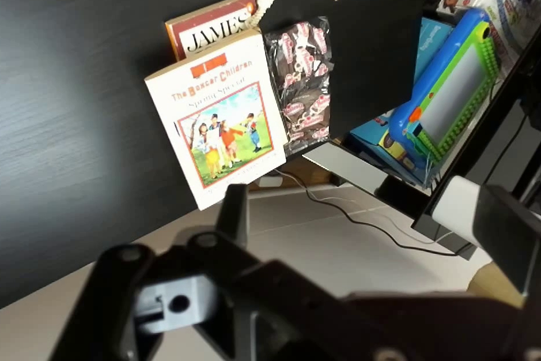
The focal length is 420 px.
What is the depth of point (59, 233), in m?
0.468
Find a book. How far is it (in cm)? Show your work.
Position in the image: (212, 94)
Edge pixels: (170, 142), (275, 97)
Span in pixels = sqrt((275 - 170)^2 + (142 - 97)^2) = 114 px
Actual span: about 14.0 cm
Depth = focal length * actual span / span in pixels = 420 * 14.0 / 114 = 51.6 cm
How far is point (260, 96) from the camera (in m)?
0.514
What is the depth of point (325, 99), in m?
0.609
